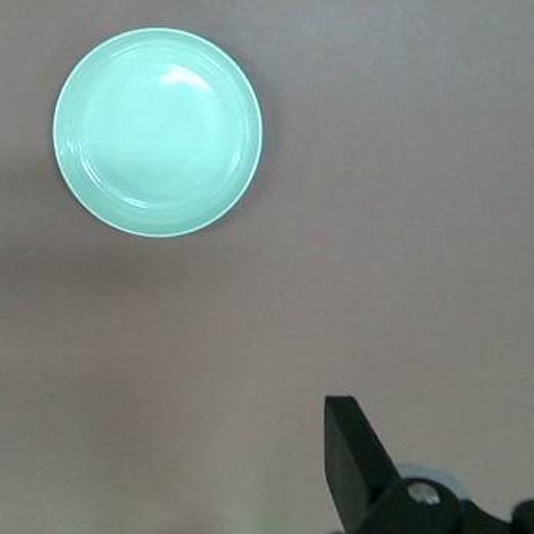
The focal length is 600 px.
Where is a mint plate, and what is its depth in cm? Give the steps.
Position in the image: (157, 133)
Edges: (53, 133), (262, 133)
Apparent size = 262 − 53 = 209 px
Real size ≈ 19.9 cm
Depth = focal length × real size ÷ apparent size = 600 × 19.9 ÷ 209 = 57.1 cm
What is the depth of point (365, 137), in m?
0.581
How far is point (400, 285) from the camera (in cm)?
60.6
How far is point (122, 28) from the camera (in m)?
0.571
